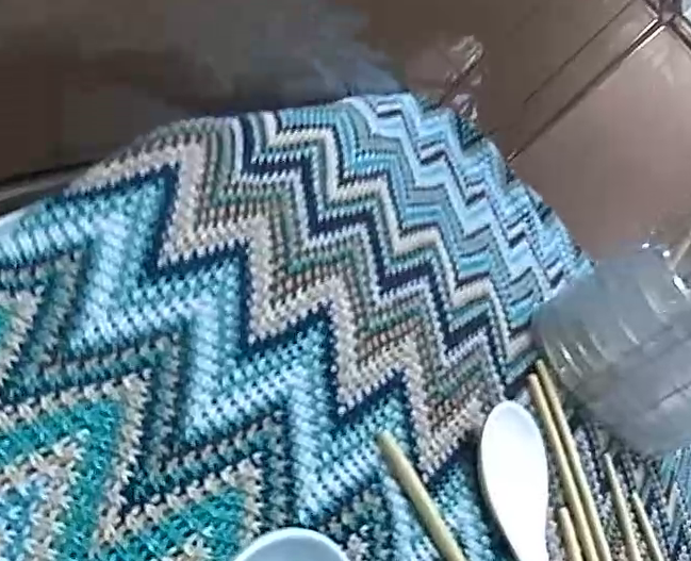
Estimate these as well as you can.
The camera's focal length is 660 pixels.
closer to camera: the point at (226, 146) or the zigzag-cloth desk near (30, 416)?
zigzag-cloth desk near (30, 416)
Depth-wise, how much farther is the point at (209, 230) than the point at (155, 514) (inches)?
3.3
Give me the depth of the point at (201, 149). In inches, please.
10.0
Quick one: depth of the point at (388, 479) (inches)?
8.3
